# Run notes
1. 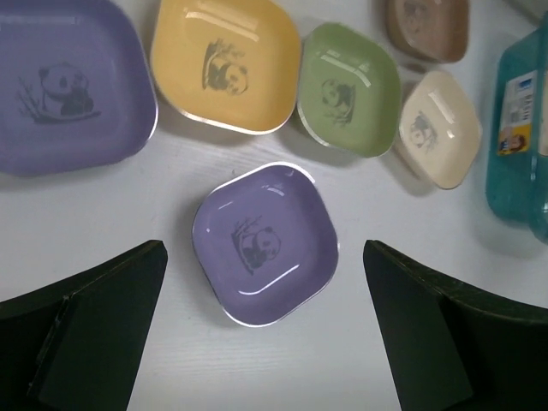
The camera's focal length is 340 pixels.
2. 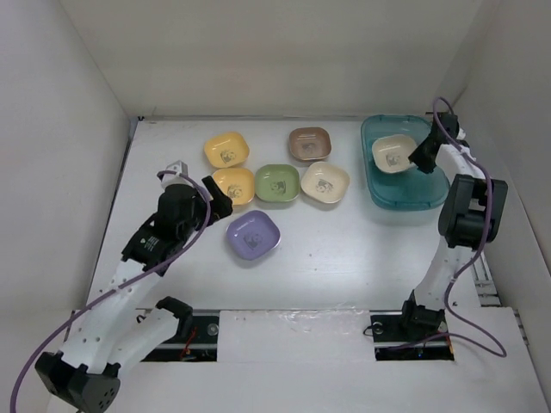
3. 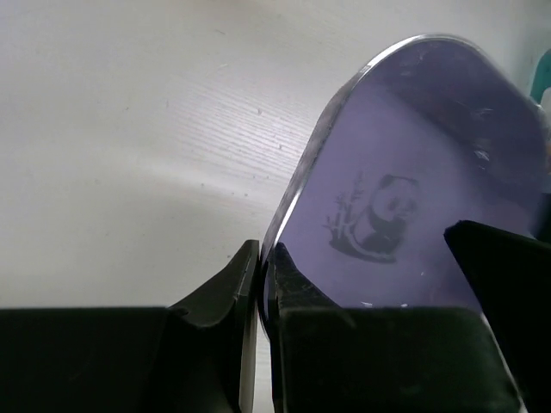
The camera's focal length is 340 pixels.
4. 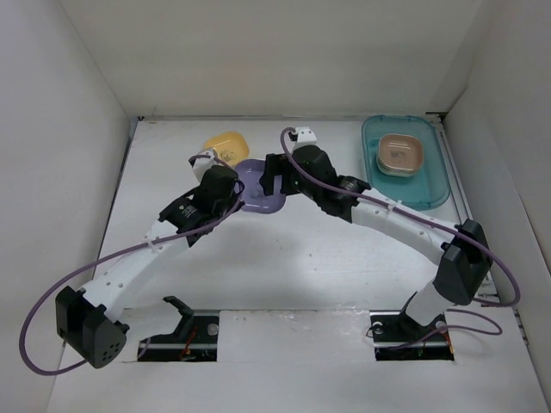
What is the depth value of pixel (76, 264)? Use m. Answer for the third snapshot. Approx. 0.280 m.
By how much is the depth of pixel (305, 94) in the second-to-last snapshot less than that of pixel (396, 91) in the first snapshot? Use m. 0.064 m.
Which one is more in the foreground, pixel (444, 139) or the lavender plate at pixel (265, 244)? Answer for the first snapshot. The lavender plate at pixel (265, 244).
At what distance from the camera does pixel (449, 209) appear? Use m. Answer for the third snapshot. Approx. 0.179 m.
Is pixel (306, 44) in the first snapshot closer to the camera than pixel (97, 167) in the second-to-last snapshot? No.
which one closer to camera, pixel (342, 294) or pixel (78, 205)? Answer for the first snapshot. Pixel (78, 205).
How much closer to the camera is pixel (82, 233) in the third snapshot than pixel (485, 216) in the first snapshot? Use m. 0.254 m.
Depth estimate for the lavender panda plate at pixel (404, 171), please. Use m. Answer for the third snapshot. Approx. 0.162 m.
